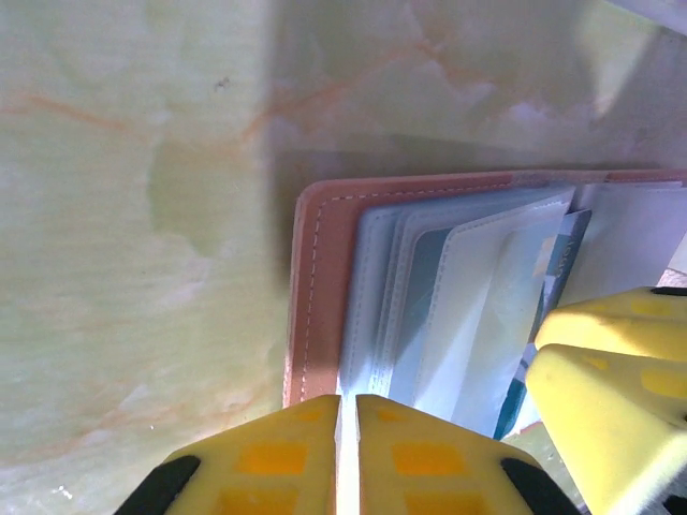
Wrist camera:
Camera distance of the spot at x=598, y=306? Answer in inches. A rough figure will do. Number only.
5
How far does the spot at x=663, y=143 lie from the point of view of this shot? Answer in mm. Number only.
146
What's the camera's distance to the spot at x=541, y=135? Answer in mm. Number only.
111
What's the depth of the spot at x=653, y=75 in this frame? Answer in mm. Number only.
126
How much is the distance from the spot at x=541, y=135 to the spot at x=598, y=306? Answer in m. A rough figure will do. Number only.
0.06
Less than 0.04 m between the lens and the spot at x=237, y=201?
No.
